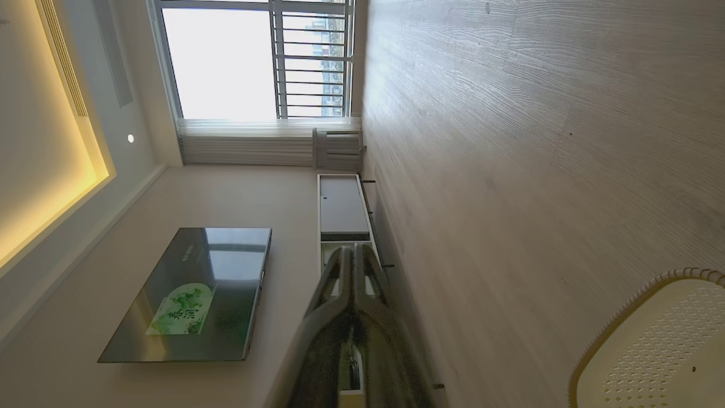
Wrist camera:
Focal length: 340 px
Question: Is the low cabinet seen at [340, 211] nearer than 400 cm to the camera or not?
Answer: Yes

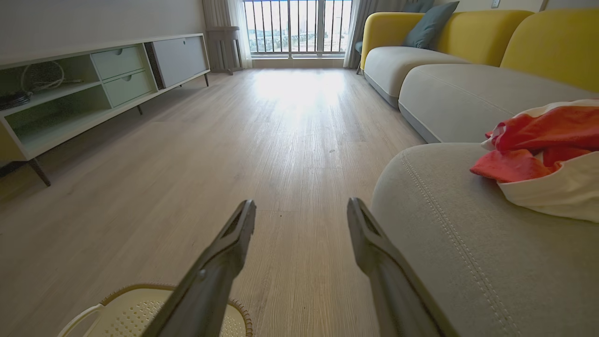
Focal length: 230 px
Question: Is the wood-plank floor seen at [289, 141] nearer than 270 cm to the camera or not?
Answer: Yes

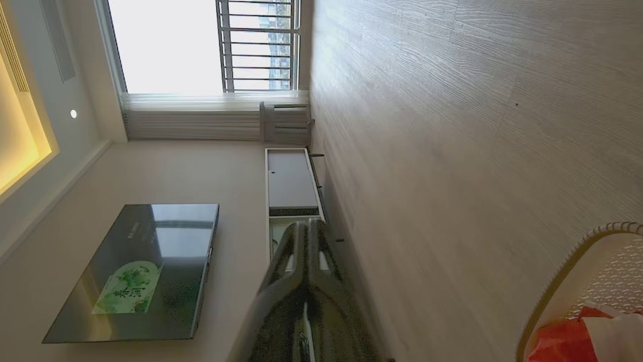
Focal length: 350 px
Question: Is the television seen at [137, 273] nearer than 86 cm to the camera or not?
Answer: No

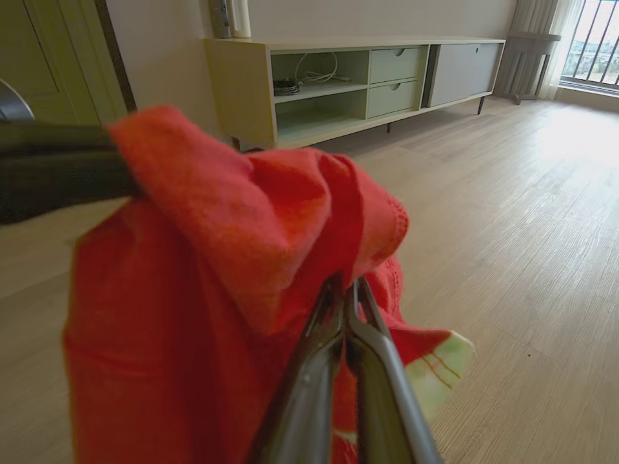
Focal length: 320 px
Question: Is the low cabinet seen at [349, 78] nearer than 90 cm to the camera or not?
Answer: No

